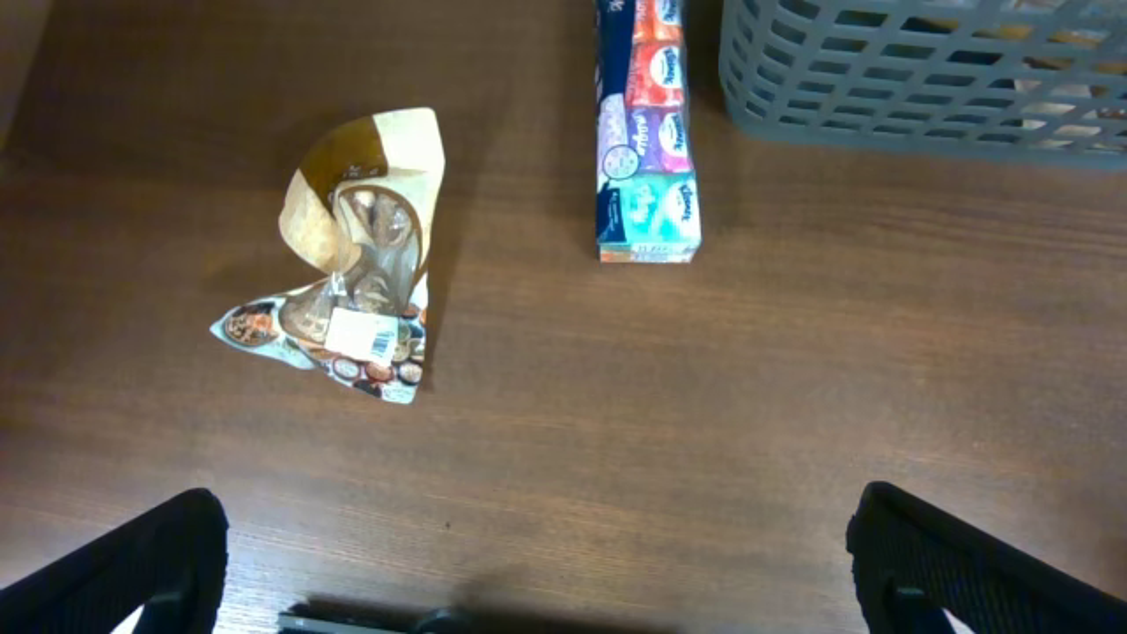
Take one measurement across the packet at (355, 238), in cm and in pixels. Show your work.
True size ≈ 19.8 cm
Edge pixels: (310, 368), (401, 111)
Apparent size = √((401 − 310)² + (368 − 111)²) = 273 px
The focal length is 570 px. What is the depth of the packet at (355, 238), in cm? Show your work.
Distance = focal length × true size / apparent size = 570 × 19.8 / 273 = 41.3 cm
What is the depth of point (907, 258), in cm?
44.0
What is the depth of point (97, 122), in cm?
51.3
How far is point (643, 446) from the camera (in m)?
0.421
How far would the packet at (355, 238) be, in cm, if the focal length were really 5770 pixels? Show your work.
Distance = focal length × true size / apparent size = 5770 × 19.8 / 273 = 418.5 cm
